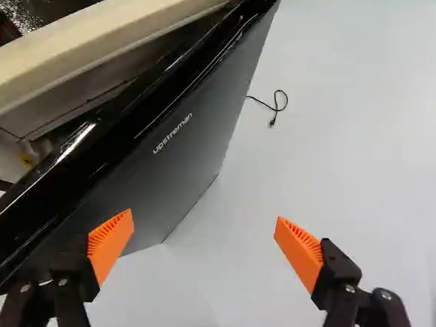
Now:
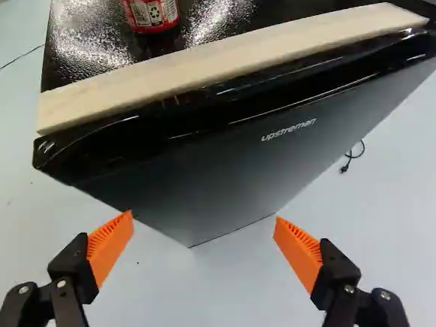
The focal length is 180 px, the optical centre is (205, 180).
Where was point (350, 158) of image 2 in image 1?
[276, 111]
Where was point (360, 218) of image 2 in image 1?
[288, 163]
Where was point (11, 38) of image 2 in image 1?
out of view
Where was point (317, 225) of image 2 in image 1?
[255, 177]
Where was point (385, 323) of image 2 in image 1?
on the gripper
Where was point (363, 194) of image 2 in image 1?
[289, 142]
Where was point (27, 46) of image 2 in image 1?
out of view
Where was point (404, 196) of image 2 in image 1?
[321, 137]
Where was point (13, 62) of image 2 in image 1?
out of view
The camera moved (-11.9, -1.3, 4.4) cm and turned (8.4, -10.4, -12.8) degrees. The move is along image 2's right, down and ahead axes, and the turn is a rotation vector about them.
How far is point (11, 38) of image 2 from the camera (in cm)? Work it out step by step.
In image 1: out of view, so can't triangulate
Depth ≈ 181.3 cm
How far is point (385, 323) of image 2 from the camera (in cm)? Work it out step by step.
In image 1: it moves with the camera, so can't triangulate
Depth ≈ 8.9 cm
